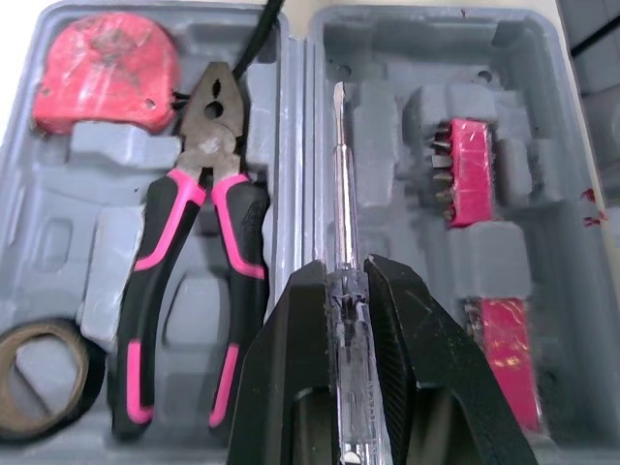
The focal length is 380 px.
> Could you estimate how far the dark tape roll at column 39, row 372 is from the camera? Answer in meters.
0.134
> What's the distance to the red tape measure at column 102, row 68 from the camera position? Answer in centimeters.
16.7
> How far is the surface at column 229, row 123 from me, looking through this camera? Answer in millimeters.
164
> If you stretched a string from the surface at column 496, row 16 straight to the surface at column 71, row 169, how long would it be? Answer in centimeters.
20.4
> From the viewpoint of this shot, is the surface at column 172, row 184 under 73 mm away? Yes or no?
No.
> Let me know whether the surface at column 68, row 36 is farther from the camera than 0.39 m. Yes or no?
No.
